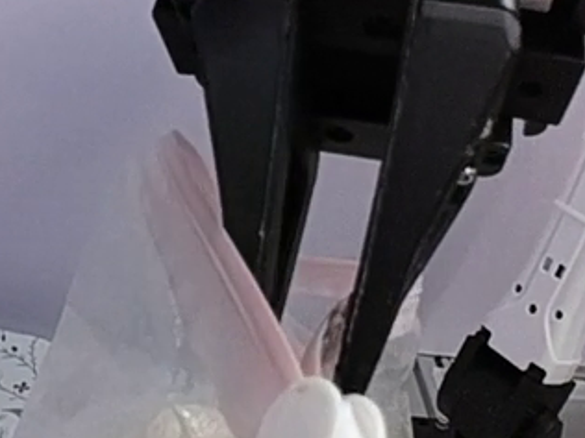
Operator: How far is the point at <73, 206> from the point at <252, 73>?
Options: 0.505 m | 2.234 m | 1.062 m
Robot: 0.505 m
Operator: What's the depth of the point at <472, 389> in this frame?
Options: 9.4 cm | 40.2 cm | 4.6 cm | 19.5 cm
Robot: 40.2 cm
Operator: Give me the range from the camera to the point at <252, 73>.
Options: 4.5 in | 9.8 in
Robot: 4.5 in
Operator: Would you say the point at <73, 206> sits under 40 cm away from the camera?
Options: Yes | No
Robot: No
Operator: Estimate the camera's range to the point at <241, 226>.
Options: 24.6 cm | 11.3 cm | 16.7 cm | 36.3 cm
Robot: 11.3 cm
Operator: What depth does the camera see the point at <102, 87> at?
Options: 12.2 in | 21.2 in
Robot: 21.2 in
